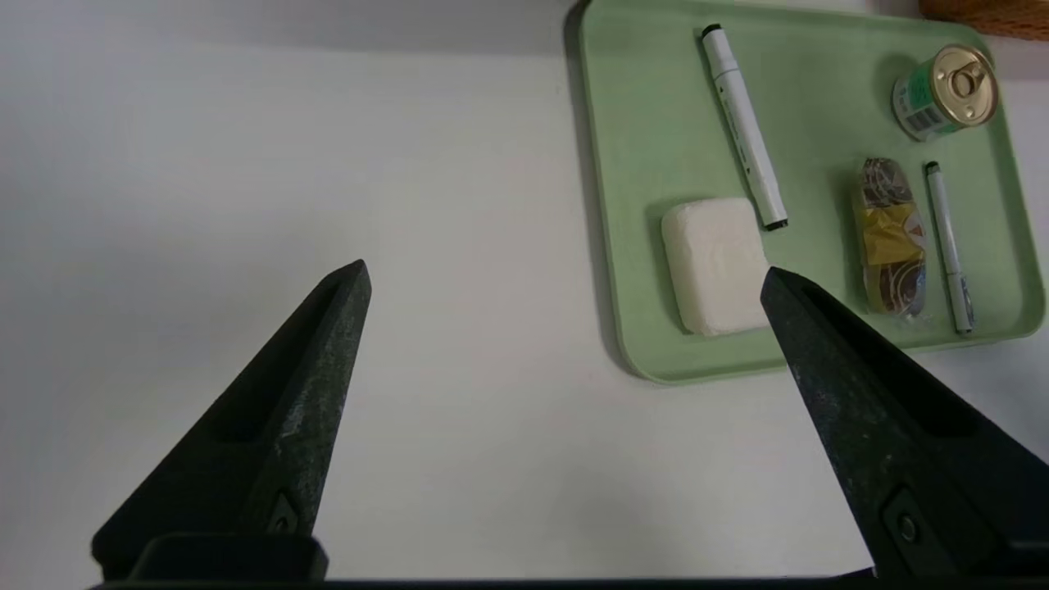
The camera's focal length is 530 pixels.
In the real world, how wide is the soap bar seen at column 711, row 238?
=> 6.2 cm
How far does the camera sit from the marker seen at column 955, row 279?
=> 41.2 cm
